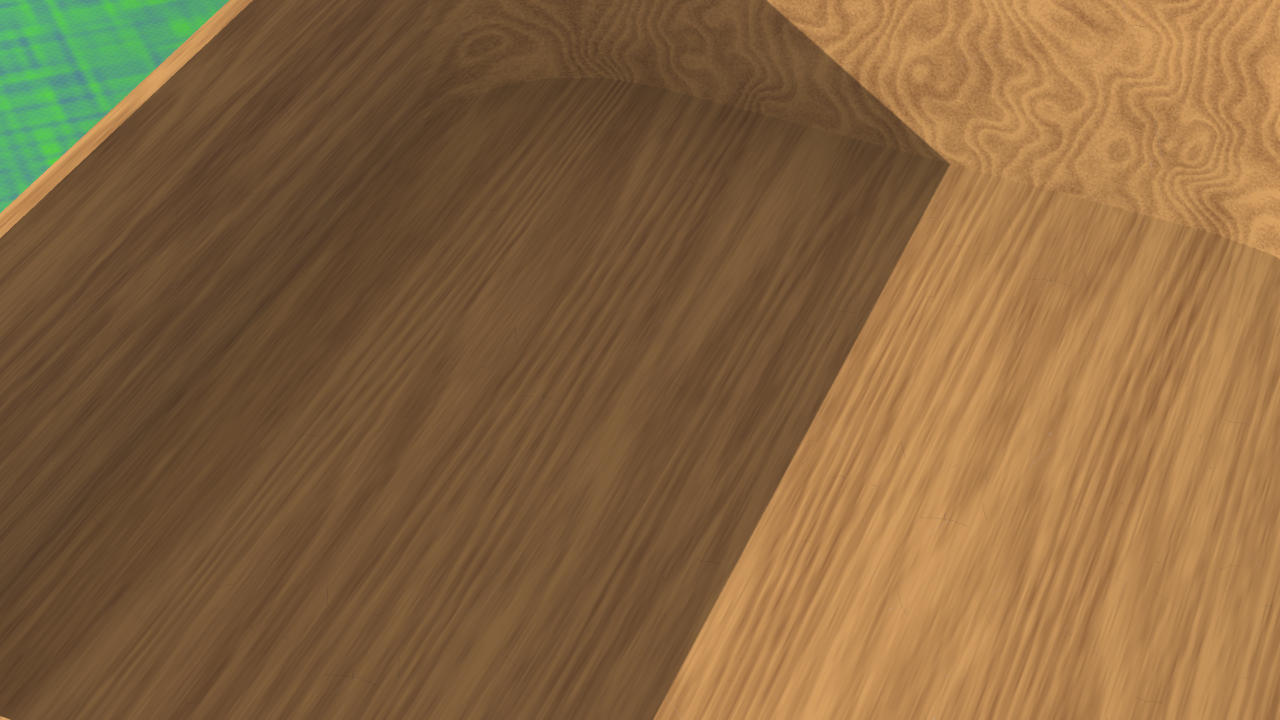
**Question:** What depth does the camera see the spot at pixel (151, 412) at, in cm?
**Answer:** 37.3 centimeters.

**Question:** What depth would a depth sensor at the camera report for the spot at pixel (312, 511), in cm?
**Answer:** 36.5 centimeters.

**Question:** Tell me the distance from the viewpoint to the spot at pixel (211, 96). Give it in cm.
**Answer:** 36.2 centimeters.

**Question:** I'm checking: the spot at pixel (1114, 517) further than 80 centimeters from the camera?
**Answer:** No.

**Question:** Is the spot at pixel (1242, 681) at a shallower depth than the spot at pixel (855, 45)?
**Answer:** Yes.

